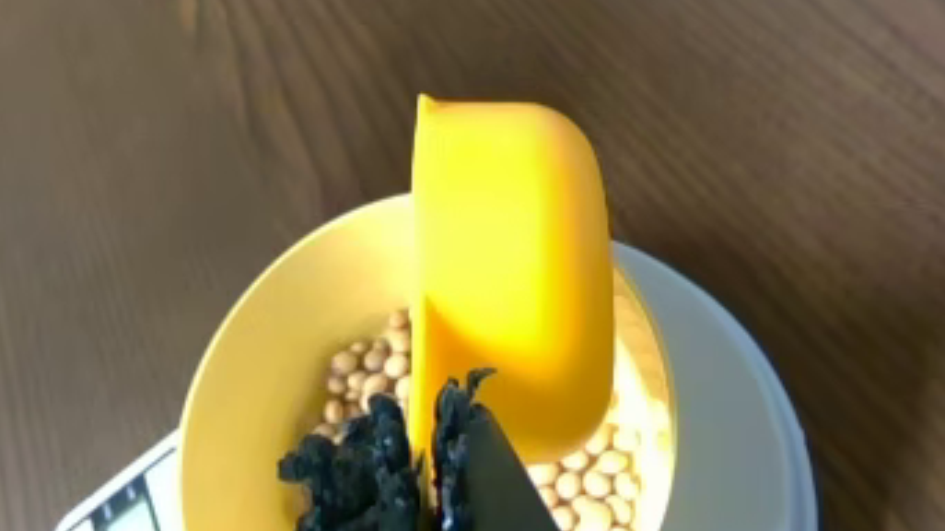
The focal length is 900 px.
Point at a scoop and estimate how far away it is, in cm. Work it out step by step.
Location: (509, 266)
Endpoints: (418, 280), (612, 280)
Size in pixels = 612 − 418 = 194 px
True size ≈ 3.0 cm
Depth = focal length × true size ÷ size in pixels = 900 × 3.0 ÷ 194 = 13.9 cm
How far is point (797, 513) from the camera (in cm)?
21.0
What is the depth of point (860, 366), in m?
0.251
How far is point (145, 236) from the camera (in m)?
0.381
